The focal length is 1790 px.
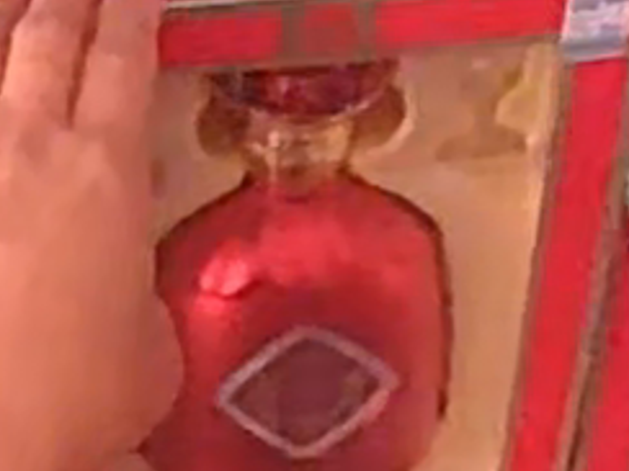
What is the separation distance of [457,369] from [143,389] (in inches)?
9.74

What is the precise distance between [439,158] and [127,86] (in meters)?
0.176

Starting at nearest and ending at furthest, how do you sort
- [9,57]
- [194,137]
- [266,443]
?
[9,57] < [194,137] < [266,443]

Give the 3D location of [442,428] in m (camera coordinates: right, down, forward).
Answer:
(0.045, 0.069, 0.654)

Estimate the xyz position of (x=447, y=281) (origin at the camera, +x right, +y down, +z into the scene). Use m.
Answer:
(0.046, 0.016, 0.637)

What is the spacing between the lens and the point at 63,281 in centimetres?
39.6

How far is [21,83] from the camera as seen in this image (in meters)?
0.438

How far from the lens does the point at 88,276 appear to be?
0.404 metres

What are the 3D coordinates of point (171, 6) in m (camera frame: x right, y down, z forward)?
(-0.038, -0.062, 0.482)

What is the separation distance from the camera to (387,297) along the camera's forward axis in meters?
0.610

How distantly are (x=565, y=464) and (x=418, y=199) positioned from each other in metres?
0.120

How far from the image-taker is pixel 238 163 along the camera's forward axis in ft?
1.907

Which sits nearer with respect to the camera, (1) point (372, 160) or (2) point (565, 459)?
(1) point (372, 160)

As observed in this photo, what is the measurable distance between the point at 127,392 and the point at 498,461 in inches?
10.23

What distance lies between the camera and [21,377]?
1.242 ft

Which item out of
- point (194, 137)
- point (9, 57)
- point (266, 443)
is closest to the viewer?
point (9, 57)

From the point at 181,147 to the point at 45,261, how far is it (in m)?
0.176

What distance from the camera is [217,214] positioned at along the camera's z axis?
58.9cm

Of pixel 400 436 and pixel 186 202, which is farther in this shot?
pixel 400 436

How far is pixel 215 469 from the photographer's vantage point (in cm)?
64.0

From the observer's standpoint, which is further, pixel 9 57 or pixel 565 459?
pixel 565 459

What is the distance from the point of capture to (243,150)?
57.8 cm
